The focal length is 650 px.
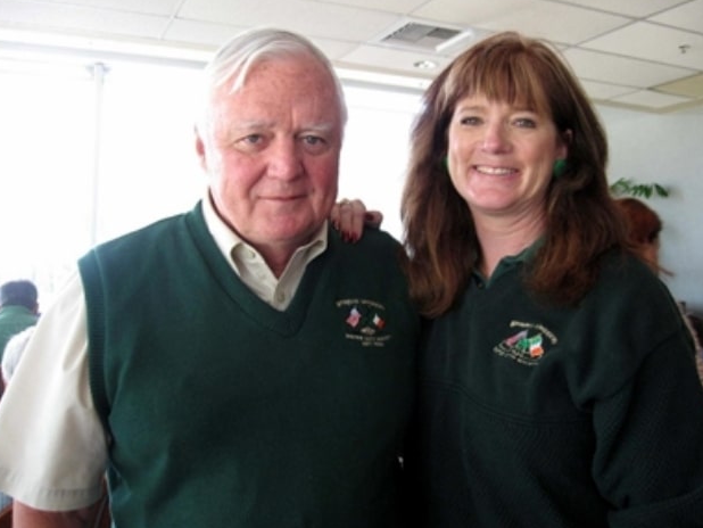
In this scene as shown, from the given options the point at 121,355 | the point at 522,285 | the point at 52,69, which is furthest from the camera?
the point at 52,69

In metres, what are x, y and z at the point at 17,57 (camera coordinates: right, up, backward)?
(-2.76, 1.70, -5.34)

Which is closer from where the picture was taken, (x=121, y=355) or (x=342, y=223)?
(x=121, y=355)

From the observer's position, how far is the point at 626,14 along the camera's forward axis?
427 cm

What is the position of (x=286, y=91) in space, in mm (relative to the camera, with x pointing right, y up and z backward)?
(-115, 302, -1130)

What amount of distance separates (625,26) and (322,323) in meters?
4.26

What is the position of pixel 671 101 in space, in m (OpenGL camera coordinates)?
(3.35, 1.70, -6.73)

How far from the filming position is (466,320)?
1.32m

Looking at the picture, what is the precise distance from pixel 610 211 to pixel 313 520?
32.5 inches

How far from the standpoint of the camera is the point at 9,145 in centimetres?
558

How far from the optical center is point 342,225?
1390 millimetres

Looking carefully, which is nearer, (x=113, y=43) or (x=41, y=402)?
(x=41, y=402)

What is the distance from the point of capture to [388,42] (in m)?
4.98

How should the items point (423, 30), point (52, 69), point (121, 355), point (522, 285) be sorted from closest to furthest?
1. point (121, 355)
2. point (522, 285)
3. point (423, 30)
4. point (52, 69)

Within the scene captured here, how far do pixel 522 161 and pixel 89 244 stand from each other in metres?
5.25

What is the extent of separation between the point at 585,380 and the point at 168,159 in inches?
214

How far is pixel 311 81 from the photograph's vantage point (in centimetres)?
116

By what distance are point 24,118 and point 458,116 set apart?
531 centimetres

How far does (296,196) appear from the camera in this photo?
1.17m

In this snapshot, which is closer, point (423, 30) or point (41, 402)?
point (41, 402)

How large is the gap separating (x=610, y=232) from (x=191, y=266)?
0.80 meters

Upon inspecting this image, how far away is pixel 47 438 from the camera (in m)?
1.05

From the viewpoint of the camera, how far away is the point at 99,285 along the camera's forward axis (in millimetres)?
1089
